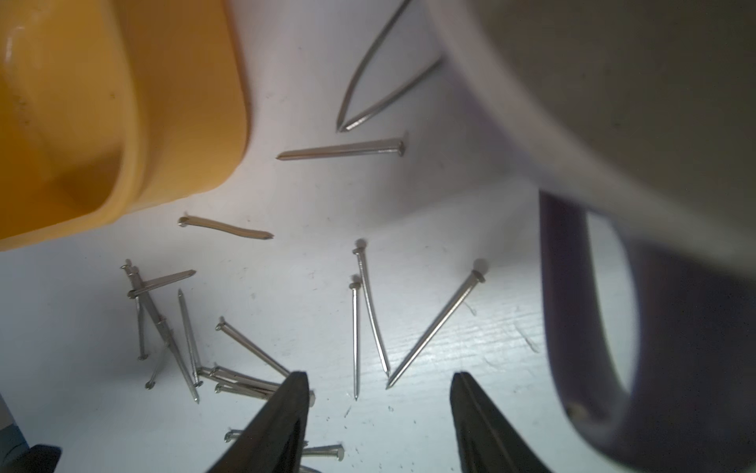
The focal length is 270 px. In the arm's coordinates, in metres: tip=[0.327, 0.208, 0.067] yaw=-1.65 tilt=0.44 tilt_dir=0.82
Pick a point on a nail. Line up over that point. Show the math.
Nail: at (476, 278)
Spot straight below the gripper: (415, 312)
Gap right in the image ≈ 0.030 m
Gap up in the image ≈ 0.022 m
Image right, in the arm's axes = (cos(yaw), sin(yaw)) = (cos(-1.65), sin(-1.65)) = (-0.079, -0.997)
Image up, in the arm's axes = (-sin(yaw), cos(yaw)) = (0.997, -0.079)
Move = gap right · image right + gap up · image up = 0.030 · (-0.079, -0.997) + 0.022 · (0.997, -0.079) = (0.020, -0.032) m
New position = tip + move = (0.327, 0.208) + (0.020, -0.032) = (0.347, 0.176) m
Distance to move = √(0.020² + (-0.032)²) = 0.038 m
Already lined up (within 0.02 m)? 0.038 ≥ 0.02, so no
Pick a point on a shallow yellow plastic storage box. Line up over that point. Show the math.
Shallow yellow plastic storage box: at (75, 95)
Spot straight below the gripper: (415, 312)
Gap right in the image ≈ -0.260 m
Gap up in the image ≈ 0.123 m
Image right, in the arm's axes = (cos(yaw), sin(yaw)) = (cos(-1.65), sin(-1.65)) = (-0.079, -0.997)
Image up, in the arm's axes = (-sin(yaw), cos(yaw)) = (0.997, -0.079)
Move = gap right · image right + gap up · image up = -0.260 · (-0.079, -0.997) + 0.123 · (0.997, -0.079) = (0.143, 0.250) m
New position = tip + move = (0.327, 0.208) + (0.143, 0.250) = (0.470, 0.458) m
Distance to move = √(0.143² + 0.250²) = 0.288 m
Already lined up (within 0.02 m)? 0.288 ≥ 0.02, so no
